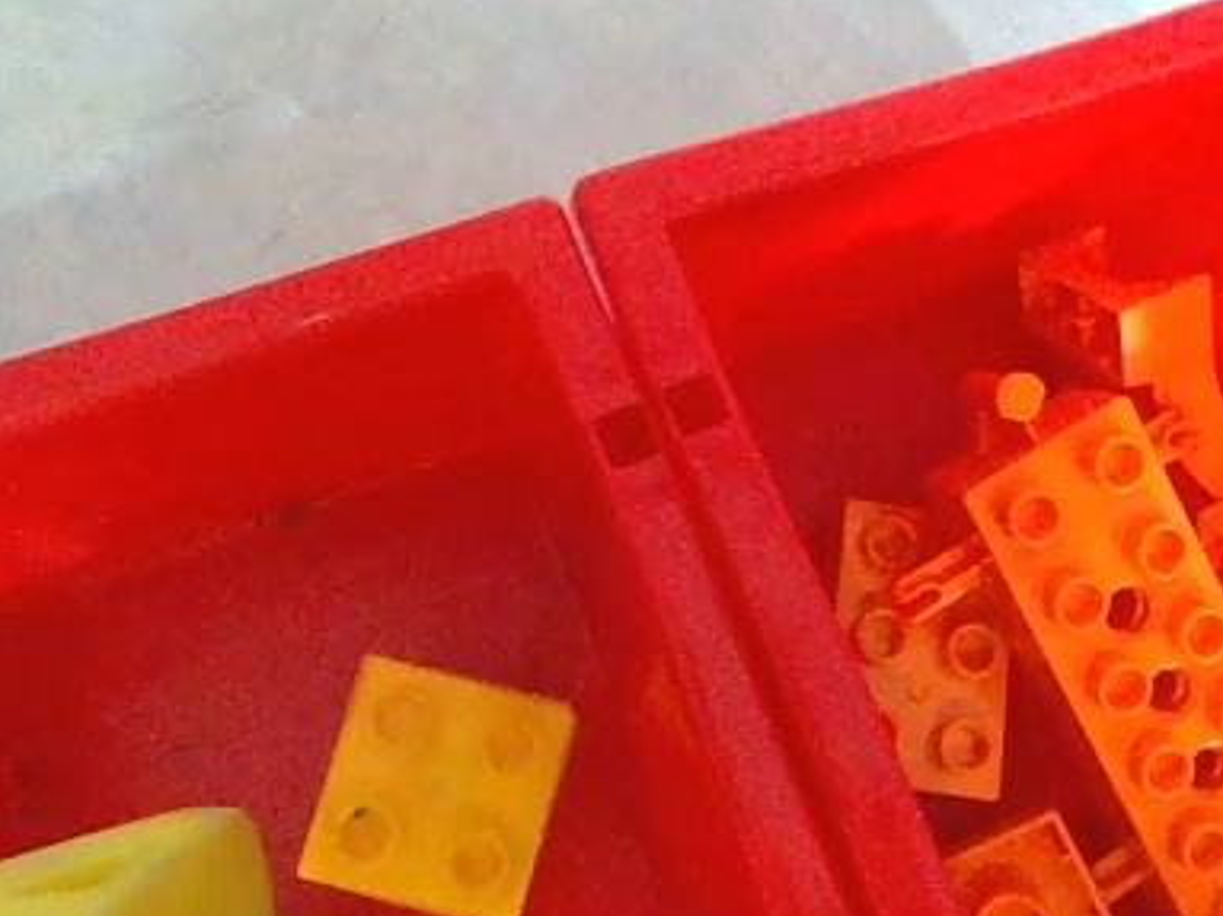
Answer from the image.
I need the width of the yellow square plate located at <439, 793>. 3.1 cm
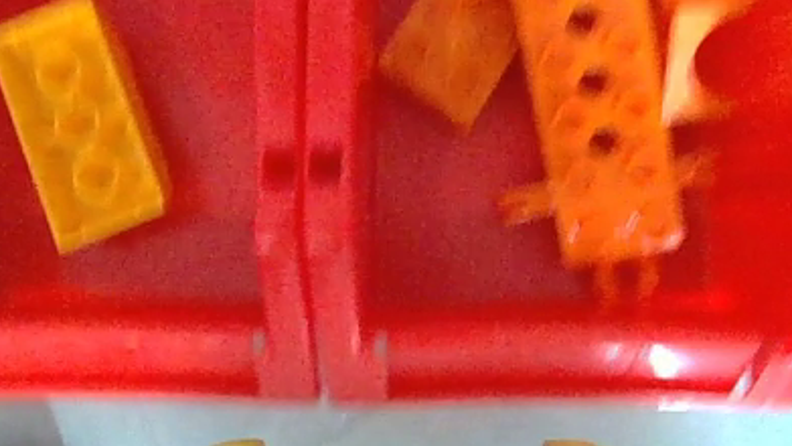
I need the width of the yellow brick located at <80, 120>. 3.5 cm
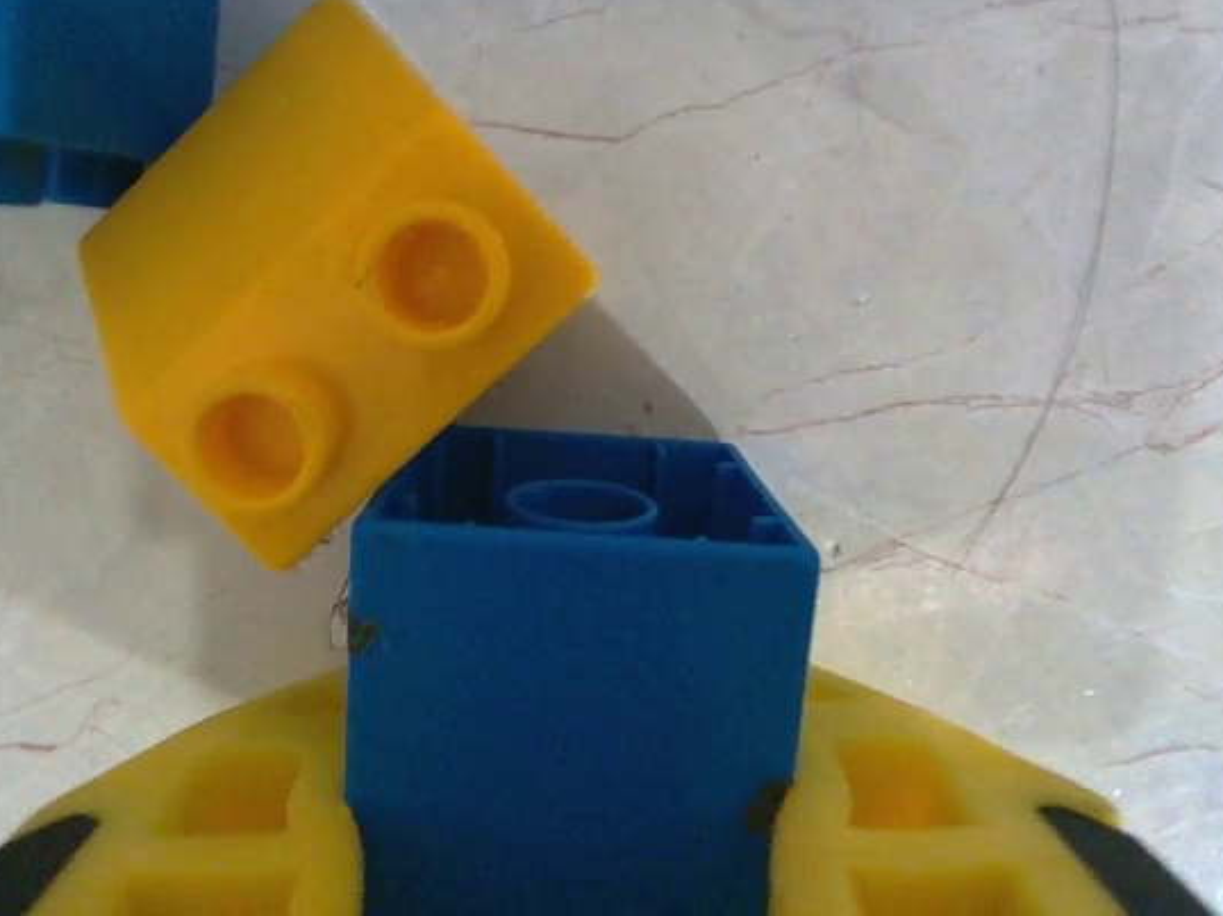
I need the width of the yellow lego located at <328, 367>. 3.1 cm
